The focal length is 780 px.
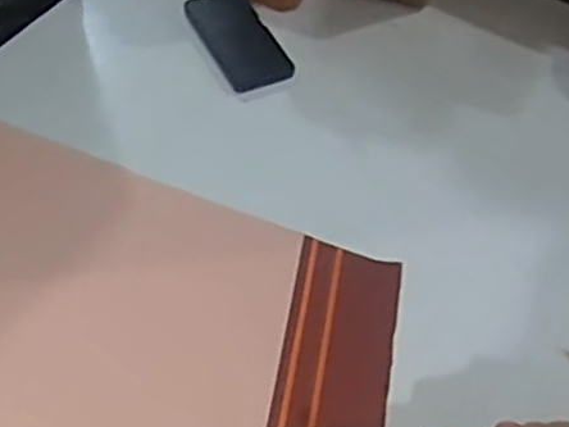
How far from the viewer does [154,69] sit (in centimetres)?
94.6

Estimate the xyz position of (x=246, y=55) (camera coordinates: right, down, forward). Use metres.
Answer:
(-0.050, -0.188, 0.961)

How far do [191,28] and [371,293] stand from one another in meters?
0.423

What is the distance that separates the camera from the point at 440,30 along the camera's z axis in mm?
1002

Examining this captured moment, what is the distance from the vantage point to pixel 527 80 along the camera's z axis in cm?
96.0

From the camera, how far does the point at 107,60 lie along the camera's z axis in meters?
0.959

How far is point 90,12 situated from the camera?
99.5cm

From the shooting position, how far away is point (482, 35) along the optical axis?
39.65 inches

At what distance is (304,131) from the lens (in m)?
0.890

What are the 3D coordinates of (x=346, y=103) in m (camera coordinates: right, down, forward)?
(0.065, -0.122, 0.912)

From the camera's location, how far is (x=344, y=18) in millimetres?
1029

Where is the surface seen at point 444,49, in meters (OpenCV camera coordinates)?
(0.182, -0.191, 0.980)

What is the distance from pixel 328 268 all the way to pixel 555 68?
398 millimetres

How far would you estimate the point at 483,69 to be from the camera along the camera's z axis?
959 millimetres

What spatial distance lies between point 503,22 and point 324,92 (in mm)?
280
